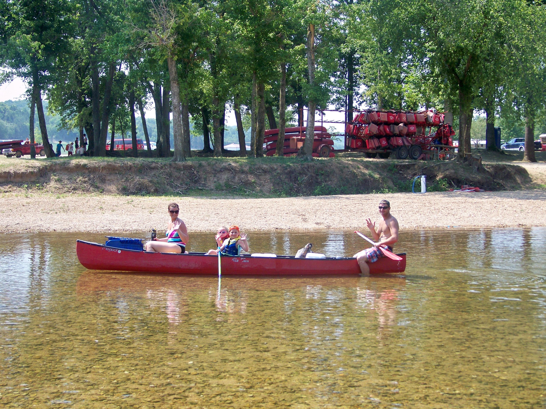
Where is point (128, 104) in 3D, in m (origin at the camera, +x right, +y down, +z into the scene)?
(-10.28, -7.12, 36.91)

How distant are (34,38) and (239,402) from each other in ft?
81.6

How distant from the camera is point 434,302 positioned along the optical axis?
28.6 ft

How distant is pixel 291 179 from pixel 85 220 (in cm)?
1042

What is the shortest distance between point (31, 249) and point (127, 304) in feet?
20.4

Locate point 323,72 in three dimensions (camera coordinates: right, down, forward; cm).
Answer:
(244, -646, 2523)

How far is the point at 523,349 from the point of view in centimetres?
634

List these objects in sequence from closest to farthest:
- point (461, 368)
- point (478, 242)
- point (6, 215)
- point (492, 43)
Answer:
point (461, 368)
point (478, 242)
point (6, 215)
point (492, 43)

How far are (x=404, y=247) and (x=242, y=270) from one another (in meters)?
5.30

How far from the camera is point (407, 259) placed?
12508mm

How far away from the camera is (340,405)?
487cm

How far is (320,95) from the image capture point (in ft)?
82.0

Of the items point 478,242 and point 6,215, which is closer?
point 478,242

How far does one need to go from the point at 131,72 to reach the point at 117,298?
19.0m

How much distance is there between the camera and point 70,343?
261 inches

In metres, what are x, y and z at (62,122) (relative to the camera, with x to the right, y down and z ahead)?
(-15.63, -6.10, 38.44)

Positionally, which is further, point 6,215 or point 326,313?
point 6,215

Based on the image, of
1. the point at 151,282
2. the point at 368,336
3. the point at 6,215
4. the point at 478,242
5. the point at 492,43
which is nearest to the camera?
the point at 368,336

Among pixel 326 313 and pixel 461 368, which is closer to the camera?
pixel 461 368

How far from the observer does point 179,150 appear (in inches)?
973

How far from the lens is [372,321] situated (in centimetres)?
761

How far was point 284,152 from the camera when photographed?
33250 mm

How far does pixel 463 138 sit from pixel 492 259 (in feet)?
54.0
